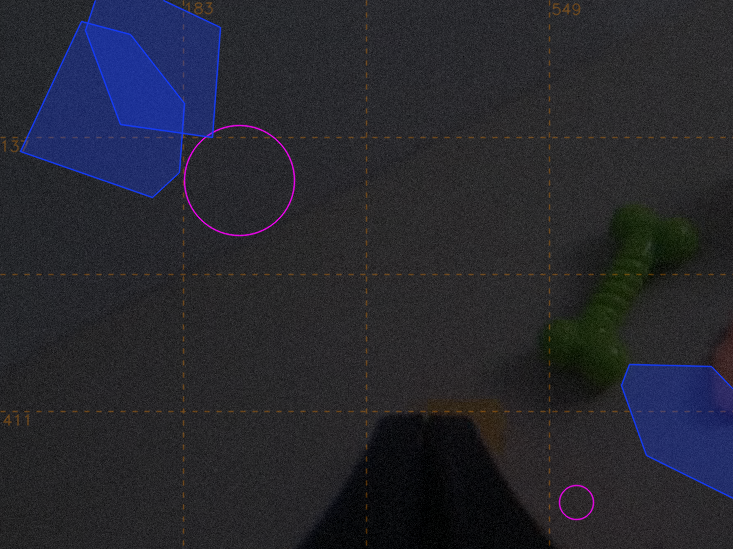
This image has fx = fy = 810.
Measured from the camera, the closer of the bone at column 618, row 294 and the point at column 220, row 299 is the bone at column 618, row 294.
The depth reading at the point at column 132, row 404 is 61.2 cm.
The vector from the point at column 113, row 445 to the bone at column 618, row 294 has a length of 36.6 cm.
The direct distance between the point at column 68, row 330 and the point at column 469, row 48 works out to 38.4 cm.
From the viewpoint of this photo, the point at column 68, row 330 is 66.3 cm away.
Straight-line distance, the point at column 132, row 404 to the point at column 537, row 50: 41.7 cm.
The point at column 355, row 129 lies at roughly 63.5 cm from the camera.
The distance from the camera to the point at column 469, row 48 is 62.4 cm.
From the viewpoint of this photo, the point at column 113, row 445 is 59.5 cm away.
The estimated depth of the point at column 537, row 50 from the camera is 65.2 cm.
